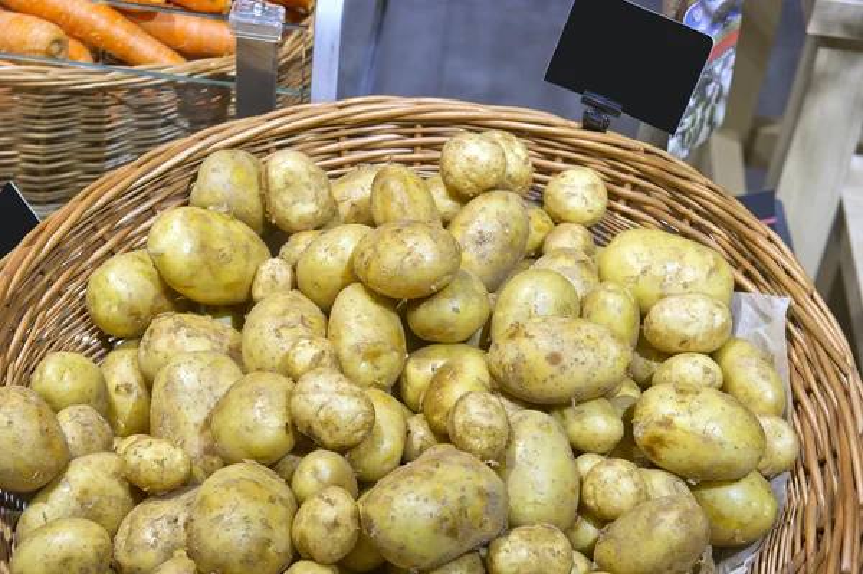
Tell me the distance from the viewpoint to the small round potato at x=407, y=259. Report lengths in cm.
91.6 cm

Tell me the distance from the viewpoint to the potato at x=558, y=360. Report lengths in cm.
90.3 cm

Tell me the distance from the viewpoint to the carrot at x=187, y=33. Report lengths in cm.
126.9 cm

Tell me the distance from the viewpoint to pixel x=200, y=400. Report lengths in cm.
91.5 cm

